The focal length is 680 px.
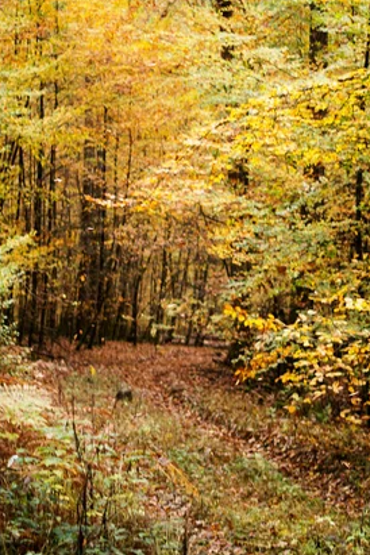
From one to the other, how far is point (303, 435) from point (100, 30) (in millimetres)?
10632

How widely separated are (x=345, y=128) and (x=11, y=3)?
1333 cm

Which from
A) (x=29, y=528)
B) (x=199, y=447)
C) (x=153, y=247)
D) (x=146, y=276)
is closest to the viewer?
(x=29, y=528)

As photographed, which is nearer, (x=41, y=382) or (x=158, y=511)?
(x=158, y=511)

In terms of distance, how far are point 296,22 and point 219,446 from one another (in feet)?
41.6

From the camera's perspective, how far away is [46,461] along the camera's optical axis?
598cm

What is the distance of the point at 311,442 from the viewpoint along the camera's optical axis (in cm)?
1184

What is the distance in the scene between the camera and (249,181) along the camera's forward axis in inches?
670

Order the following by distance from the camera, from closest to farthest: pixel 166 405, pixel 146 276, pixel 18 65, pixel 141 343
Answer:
pixel 166 405
pixel 18 65
pixel 141 343
pixel 146 276

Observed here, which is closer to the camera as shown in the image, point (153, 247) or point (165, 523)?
point (165, 523)

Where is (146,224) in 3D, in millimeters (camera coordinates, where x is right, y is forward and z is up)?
(-1290, 23088, 1775)

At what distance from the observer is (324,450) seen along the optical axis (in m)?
11.4

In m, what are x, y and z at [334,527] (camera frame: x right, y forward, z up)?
(1.78, 8.15, -2.97)

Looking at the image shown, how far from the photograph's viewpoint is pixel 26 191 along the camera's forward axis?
19.2 m

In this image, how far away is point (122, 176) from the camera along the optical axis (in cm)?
2712

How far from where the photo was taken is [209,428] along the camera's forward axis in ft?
44.1

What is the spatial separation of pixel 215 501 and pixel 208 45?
333 inches

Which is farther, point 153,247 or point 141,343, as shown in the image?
point 141,343

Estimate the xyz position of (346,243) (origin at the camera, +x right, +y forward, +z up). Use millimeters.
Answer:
(2687, 11290, 562)

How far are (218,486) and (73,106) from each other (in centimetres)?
1509

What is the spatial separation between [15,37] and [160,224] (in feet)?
24.5

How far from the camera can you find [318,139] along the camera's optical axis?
845cm

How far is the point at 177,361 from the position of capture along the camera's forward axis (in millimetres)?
24067
